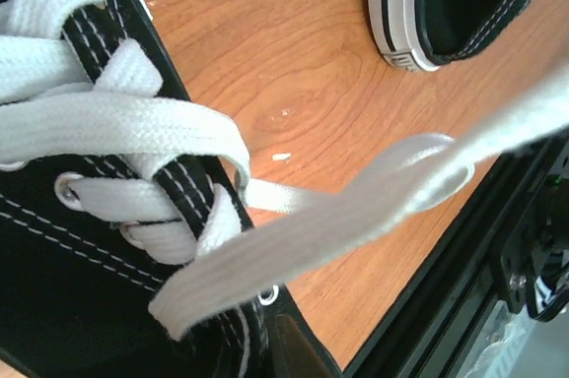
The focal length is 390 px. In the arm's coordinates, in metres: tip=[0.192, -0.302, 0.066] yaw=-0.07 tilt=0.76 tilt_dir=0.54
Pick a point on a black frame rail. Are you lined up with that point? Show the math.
Black frame rail: pixel (489, 257)
Going straight down, the gripper lands at: (159, 291)
Offset right in the picture ≈ 0.269 m
Offset up in the picture ≈ -0.017 m (measured parallel to the ground, though from here the point appears above the landing spot)
Picture right, in the arm's axes = (cos(yaw), sin(yaw)) = (cos(-0.07), sin(-0.07)) = (0.998, -0.070)
Picture up, in the arm's axes = (-sin(yaw), cos(yaw)) = (0.070, 0.998)
Move = offset right * picture right + offset up * picture up = 0.269 * (0.998, -0.070) + (-0.017) * (0.070, 0.998) = (0.267, -0.036) m
Goal = tip + move = (0.192, -0.302) + (0.267, -0.036) = (0.459, -0.338) m
Length of the move = sqrt(0.267^2 + (-0.036)^2) = 0.269 m
Lined up (within 0.02 m)? 0.269 >= 0.02, so no
